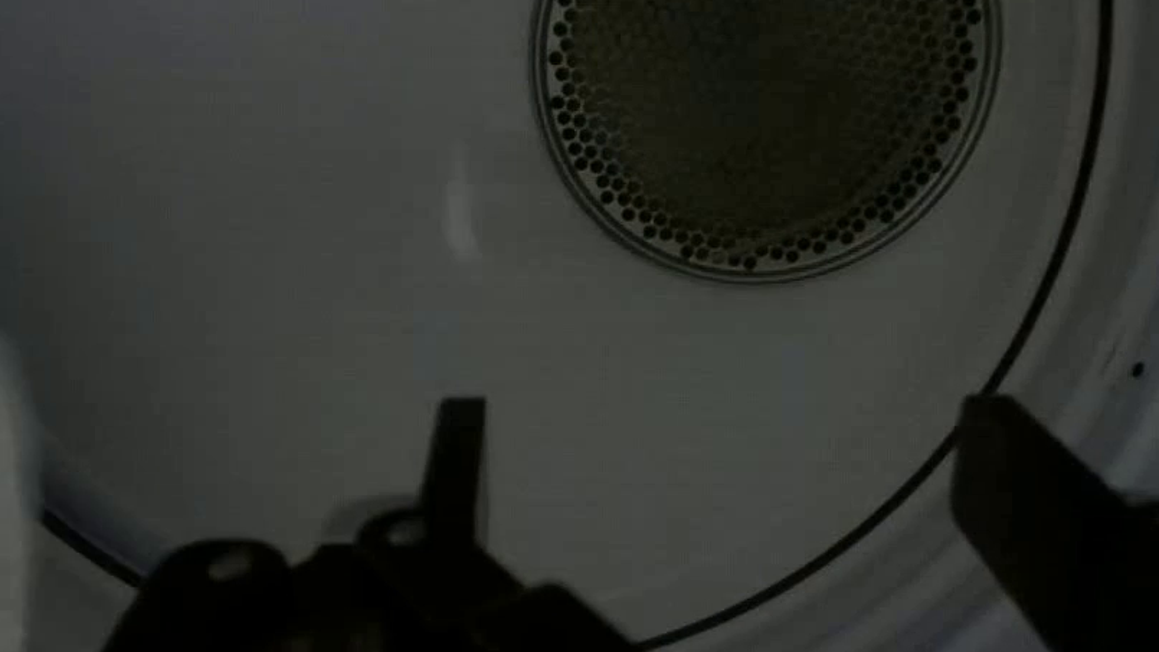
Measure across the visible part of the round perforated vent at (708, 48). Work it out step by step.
True span ≈ 20.2 cm
Edge pixels: (532, 57), (1002, 34)
Span in the image = √((1002 − 532)² + (57 − 34)²) = 471 px
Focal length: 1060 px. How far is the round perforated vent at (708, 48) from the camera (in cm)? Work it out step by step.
Depth = focal length × true span ÷ span in the image = 1060 × 20.2 ÷ 471 = 45.5 cm
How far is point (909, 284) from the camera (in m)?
0.49
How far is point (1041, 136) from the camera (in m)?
0.46
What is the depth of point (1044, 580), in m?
0.14
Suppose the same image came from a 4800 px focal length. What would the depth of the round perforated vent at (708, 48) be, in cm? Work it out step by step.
Depth = focal length × true span ÷ span in the image = 4800 × 20.2 ÷ 471 = 205.9 cm
